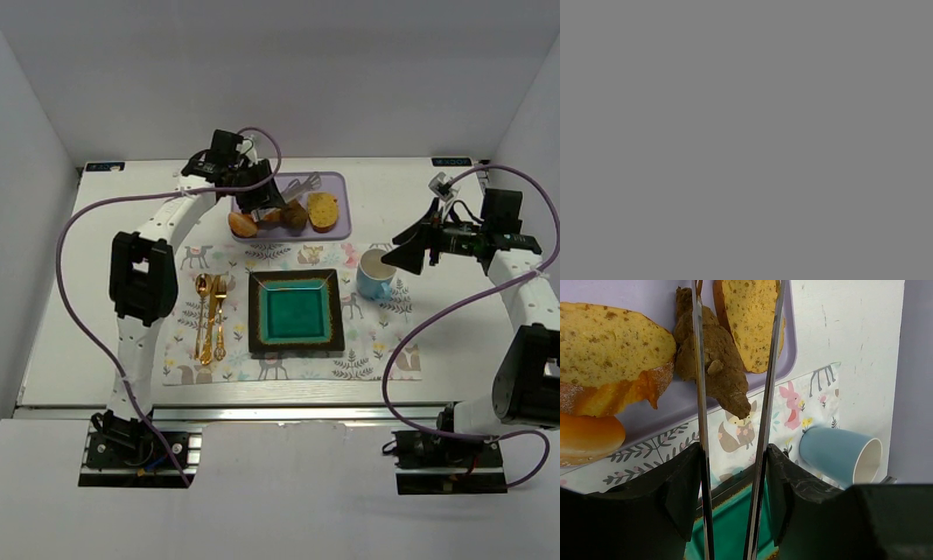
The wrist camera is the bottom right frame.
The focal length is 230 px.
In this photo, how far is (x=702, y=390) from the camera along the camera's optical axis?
159mm

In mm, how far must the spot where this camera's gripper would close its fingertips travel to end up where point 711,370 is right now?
68

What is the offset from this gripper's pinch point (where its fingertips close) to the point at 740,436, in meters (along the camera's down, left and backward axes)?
(0.002, -0.003, -0.153)

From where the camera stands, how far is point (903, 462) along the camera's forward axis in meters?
0.676

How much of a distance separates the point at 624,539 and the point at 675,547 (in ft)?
0.128

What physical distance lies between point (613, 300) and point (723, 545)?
0.317 m

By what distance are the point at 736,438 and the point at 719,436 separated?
0.087ft

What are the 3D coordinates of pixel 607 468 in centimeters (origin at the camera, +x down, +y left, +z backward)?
(4.4, 12.8, -21.5)

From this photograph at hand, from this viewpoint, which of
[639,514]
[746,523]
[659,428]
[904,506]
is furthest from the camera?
[746,523]

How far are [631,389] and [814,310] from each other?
28.3 centimetres

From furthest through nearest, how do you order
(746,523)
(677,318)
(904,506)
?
(746,523), (677,318), (904,506)

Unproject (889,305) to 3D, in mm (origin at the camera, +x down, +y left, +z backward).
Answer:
(-234, -295, -454)

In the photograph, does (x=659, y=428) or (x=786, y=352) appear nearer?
(x=659, y=428)

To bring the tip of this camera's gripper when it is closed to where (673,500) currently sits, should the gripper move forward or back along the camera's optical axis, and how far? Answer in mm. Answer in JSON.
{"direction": "back", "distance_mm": 62}

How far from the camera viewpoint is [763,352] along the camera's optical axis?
26.2 cm

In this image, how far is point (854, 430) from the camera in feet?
1.597

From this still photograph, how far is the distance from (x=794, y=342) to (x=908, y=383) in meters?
0.439

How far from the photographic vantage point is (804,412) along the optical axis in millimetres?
369

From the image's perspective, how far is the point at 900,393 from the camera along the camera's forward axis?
59.3 cm

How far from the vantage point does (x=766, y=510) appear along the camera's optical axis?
1.180 ft

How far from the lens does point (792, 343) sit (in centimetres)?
30.9

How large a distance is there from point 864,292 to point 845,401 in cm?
19.4

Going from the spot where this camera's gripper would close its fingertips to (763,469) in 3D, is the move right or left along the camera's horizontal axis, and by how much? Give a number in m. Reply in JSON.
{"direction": "right", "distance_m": 0.018}

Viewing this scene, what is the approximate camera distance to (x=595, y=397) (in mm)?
153

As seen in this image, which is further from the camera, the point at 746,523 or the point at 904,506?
the point at 746,523

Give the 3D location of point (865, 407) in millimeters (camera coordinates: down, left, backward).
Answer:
(-31, -269, -495)

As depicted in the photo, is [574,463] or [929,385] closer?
[574,463]
